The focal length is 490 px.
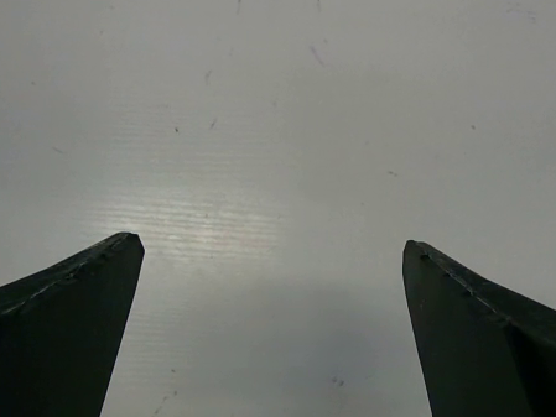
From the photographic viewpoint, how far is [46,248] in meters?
0.35

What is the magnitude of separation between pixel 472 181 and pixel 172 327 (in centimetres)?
25.2

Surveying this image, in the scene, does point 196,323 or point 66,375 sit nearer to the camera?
point 66,375

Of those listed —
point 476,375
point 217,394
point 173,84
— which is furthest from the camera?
point 173,84

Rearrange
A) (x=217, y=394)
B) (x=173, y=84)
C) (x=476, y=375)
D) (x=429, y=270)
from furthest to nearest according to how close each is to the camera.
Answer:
(x=173, y=84)
(x=217, y=394)
(x=429, y=270)
(x=476, y=375)

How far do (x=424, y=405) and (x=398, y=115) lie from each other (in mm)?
218

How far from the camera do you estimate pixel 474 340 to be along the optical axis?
0.09 metres

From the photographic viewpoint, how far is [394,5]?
393 mm

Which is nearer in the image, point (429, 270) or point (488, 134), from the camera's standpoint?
point (429, 270)

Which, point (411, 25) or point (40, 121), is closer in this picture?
point (40, 121)

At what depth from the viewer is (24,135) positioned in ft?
1.19

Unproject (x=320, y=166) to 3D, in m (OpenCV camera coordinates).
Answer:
(0.032, -0.032, 0.372)

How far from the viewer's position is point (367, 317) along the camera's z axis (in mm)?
359

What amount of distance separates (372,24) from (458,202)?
160mm

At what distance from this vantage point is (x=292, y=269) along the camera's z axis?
1.184 feet

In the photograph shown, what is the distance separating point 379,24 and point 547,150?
0.17 metres

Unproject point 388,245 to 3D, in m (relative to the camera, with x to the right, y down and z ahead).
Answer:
(0.083, 0.028, 0.367)

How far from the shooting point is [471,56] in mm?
390

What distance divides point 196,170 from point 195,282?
8.3cm

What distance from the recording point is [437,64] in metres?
0.39

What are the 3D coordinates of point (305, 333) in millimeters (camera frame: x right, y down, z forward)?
(20, 91, 355)

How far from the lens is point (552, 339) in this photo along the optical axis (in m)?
0.07

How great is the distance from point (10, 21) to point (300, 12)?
0.23 metres
